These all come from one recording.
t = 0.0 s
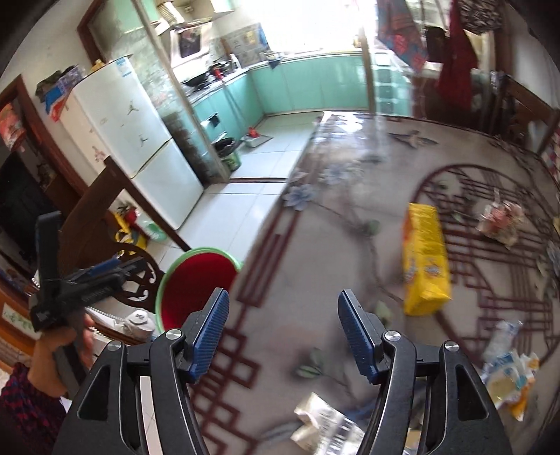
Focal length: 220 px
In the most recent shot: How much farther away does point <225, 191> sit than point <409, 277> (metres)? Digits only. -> 1.556
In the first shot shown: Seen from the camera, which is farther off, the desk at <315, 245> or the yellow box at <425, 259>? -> desk
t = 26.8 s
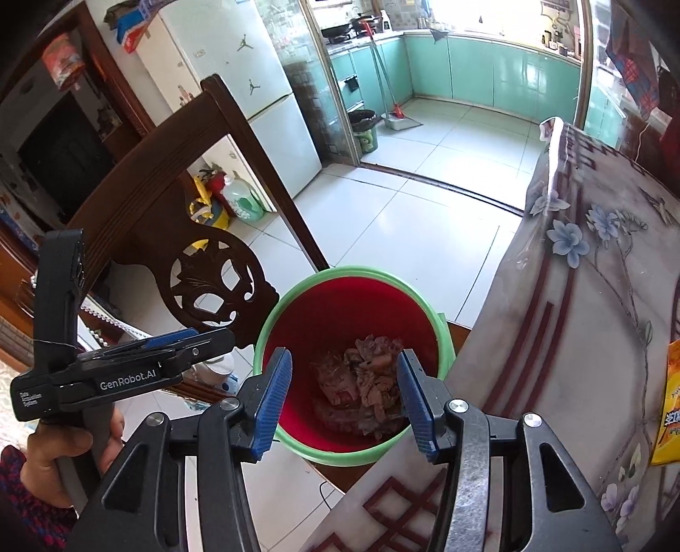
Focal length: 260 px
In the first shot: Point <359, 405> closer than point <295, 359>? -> Yep.
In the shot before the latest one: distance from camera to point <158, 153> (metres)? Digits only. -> 1.349
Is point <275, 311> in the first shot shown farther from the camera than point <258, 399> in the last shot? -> Yep.
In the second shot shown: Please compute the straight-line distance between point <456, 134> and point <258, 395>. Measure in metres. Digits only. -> 2.108
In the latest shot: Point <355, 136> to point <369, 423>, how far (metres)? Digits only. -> 1.638
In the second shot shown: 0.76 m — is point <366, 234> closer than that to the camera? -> Nope.
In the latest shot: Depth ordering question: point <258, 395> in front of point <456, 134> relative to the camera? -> Yep.
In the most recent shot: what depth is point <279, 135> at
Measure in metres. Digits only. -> 1.283
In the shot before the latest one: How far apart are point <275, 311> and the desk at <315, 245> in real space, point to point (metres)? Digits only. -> 0.115
